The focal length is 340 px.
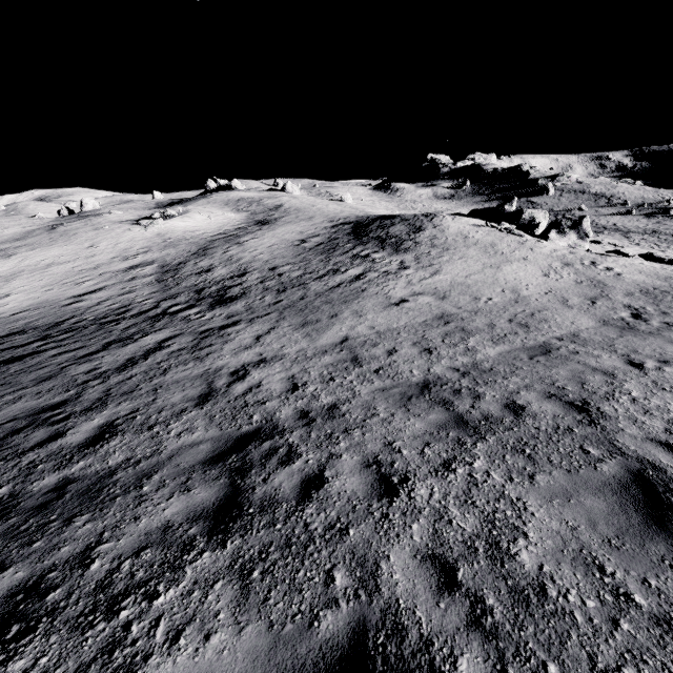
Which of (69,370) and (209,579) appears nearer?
(209,579)

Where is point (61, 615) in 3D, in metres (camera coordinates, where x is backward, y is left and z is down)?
(-3.15, 2.57, 2.61)

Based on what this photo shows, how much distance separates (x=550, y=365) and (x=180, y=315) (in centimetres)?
1491

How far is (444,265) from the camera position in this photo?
19766mm

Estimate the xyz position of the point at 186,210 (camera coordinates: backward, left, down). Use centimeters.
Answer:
(-4481, 1996, -1673)

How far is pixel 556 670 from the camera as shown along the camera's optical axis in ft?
8.07

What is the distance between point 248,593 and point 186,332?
1171cm

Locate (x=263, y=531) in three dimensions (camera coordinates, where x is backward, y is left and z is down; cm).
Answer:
(-400, 87, 232)

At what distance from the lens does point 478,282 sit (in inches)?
656

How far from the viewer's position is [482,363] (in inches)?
349

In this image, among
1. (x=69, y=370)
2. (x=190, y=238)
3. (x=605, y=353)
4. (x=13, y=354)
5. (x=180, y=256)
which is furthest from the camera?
(x=190, y=238)

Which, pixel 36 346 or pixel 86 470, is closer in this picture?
pixel 86 470

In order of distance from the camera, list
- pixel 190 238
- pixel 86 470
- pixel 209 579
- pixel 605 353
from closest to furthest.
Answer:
pixel 209 579, pixel 86 470, pixel 605 353, pixel 190 238

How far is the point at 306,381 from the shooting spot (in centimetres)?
855

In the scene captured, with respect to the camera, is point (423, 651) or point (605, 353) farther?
point (605, 353)

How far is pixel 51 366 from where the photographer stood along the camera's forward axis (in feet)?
36.7

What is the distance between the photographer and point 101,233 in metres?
34.6

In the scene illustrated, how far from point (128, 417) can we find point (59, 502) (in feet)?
8.58

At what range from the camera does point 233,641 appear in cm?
284

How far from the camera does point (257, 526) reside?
13.4ft

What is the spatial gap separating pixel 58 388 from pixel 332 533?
374 inches

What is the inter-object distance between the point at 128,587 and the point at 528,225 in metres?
33.9

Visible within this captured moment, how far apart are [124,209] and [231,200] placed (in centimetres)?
2146
